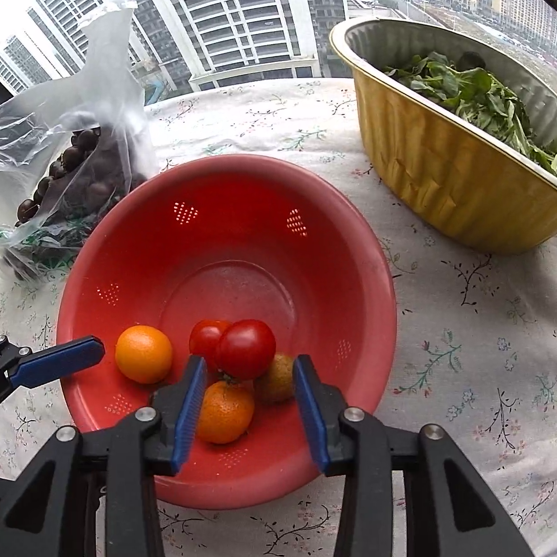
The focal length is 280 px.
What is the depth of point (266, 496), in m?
0.093
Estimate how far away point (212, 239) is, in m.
0.195
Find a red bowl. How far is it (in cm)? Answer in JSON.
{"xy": [228, 237], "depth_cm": 19.1}
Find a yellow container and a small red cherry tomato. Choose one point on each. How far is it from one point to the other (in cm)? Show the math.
Yellow container: at (444, 161), depth ≈ 10.8 cm
Small red cherry tomato: at (246, 346), depth ≈ 12.8 cm
Difference in the image plane ≈ 14.2 cm
Depth difference = 12.8 - 10.8 = 2.0 cm
Straight-line distance = √(difference in the image plane² + depth difference²) = √(14.2² + 2.0²) = 14.3 cm
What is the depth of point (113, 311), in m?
0.182
